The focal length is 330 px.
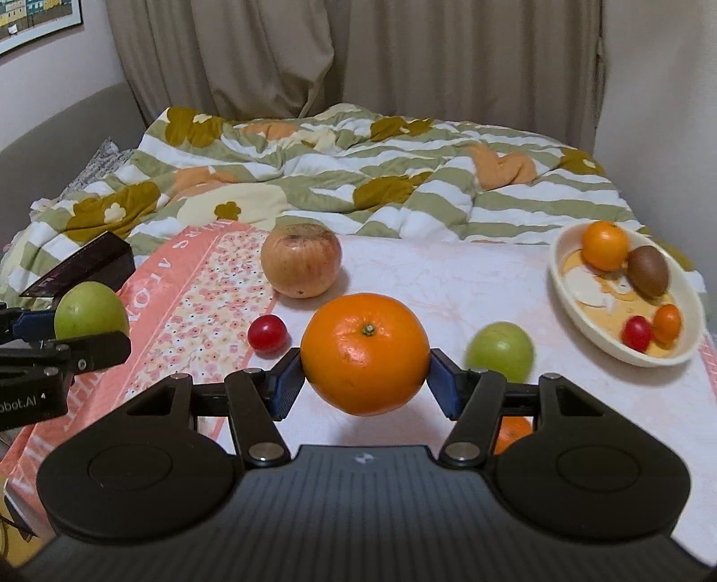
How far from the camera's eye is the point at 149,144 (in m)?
0.908

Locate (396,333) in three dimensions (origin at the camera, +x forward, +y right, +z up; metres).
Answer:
(0.121, 0.012, -0.020)

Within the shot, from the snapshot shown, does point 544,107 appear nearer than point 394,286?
No

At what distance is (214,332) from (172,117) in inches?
40.87

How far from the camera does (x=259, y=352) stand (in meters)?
0.255

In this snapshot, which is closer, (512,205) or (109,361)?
(109,361)

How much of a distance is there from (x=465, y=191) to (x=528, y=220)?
6.33 inches

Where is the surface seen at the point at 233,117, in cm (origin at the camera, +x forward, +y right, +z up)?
(126.8, -56.8, 69.9)

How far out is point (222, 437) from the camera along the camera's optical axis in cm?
20.8

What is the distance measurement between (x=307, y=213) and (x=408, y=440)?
1.984ft

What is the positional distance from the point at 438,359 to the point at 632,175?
118.9cm

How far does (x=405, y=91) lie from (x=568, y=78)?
2.339ft

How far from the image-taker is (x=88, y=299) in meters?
0.133

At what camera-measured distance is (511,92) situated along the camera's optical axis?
1.137m

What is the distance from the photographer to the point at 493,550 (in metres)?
0.032

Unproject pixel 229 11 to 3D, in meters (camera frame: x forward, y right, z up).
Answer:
(0.922, -0.527, 1.049)

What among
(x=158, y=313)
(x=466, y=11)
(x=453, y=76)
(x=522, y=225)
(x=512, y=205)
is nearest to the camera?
(x=158, y=313)

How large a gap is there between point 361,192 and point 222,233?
1.411ft

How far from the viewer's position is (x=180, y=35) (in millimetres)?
998

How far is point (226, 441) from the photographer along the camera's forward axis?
0.673ft

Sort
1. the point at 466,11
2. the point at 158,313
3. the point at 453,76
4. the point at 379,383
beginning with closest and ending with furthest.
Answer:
the point at 379,383
the point at 158,313
the point at 466,11
the point at 453,76

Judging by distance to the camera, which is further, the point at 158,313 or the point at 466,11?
the point at 466,11

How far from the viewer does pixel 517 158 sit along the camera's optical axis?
836mm
